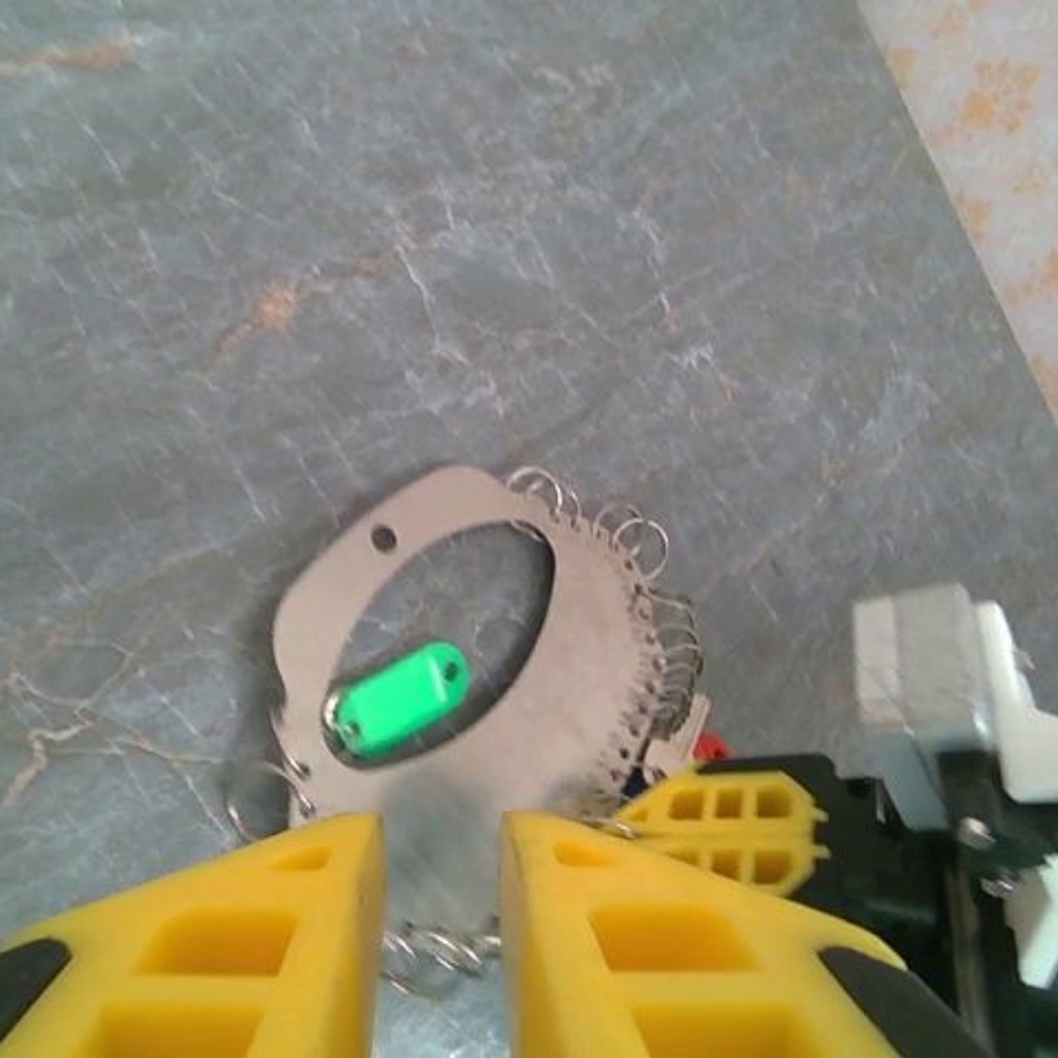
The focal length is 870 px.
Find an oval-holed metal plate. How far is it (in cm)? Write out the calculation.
Pixel: (556, 748)
Edges: (333, 545), (582, 812)
Span in the image = √((582 − 333)² + (812 − 545)²) = 365 px
True span ≈ 12.0 cm
Depth = focal length × true span / span in the image = 870 × 12.0 / 365 = 28.6 cm
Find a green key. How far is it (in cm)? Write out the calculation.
Pixel: (419, 688)
Edges: (385, 669), (419, 731)
Span in the image = √((419 − 385)² + (731 − 669)²) = 71 px
True span ≈ 2.1 cm
Depth = focal length × true span / span in the image = 870 × 2.1 / 71 = 25.7 cm
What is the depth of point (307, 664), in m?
0.24
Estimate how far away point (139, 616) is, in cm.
23.2
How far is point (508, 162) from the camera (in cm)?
37.3
